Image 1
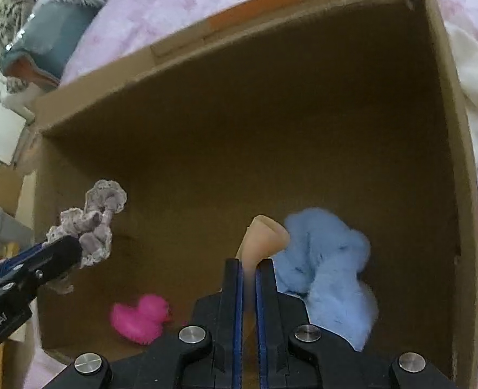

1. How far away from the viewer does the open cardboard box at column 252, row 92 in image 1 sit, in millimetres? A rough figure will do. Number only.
189
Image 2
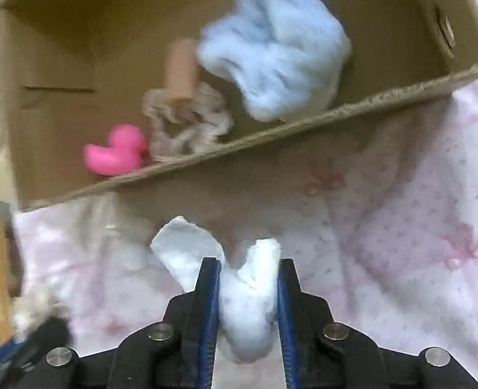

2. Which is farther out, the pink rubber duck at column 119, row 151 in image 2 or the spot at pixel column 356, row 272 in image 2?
pink rubber duck at column 119, row 151 in image 2
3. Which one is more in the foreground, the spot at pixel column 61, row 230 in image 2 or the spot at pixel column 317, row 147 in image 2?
spot at pixel column 317, row 147 in image 2
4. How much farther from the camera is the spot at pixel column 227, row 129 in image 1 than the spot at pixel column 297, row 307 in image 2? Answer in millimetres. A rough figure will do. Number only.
160
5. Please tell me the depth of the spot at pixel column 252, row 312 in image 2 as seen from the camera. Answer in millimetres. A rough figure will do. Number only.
110
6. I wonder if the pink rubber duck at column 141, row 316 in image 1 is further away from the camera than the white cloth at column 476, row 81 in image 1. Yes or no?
yes
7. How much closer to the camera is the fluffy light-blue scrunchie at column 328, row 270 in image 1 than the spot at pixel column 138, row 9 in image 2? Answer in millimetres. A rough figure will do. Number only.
92
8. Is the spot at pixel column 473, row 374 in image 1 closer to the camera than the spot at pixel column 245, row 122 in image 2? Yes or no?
yes
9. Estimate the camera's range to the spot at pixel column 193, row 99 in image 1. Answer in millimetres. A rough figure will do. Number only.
198
